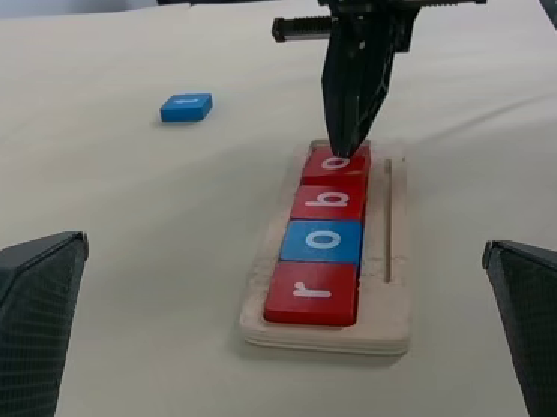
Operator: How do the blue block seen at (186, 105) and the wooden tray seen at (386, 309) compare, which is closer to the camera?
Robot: The wooden tray.
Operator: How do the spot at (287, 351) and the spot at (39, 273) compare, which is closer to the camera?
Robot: The spot at (39, 273).
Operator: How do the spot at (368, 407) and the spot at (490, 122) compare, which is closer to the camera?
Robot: The spot at (368, 407).
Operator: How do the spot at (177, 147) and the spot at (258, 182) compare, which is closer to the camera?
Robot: The spot at (258, 182).
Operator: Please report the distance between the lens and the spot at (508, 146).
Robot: 35.0 centimeters.
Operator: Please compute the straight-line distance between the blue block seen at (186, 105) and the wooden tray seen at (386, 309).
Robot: 25.3 centimeters.
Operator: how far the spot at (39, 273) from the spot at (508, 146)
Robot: 32.0 centimeters.
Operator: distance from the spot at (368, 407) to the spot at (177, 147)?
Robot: 24.6 centimeters.
